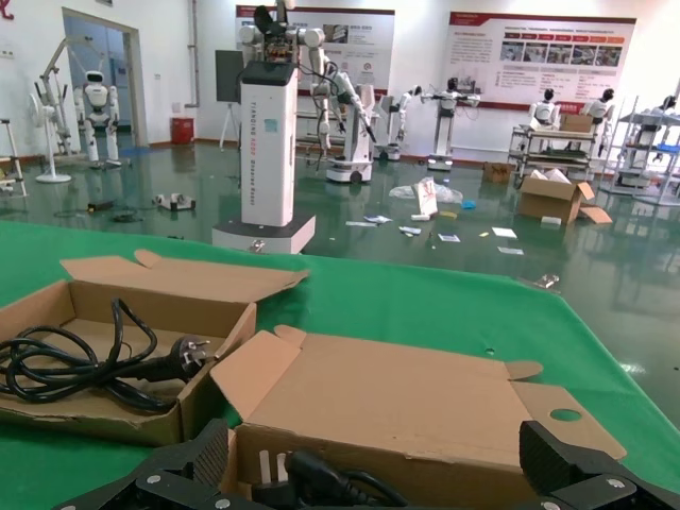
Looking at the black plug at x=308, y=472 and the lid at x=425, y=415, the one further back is the lid.
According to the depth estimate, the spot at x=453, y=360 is 0.482 metres from the camera.
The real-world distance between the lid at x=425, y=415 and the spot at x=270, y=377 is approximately 0.142 metres.
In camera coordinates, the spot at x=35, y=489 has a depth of 0.295 metres.
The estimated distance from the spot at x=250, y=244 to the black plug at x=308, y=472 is 2.227 metres.
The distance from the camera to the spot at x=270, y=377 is 0.384 metres.
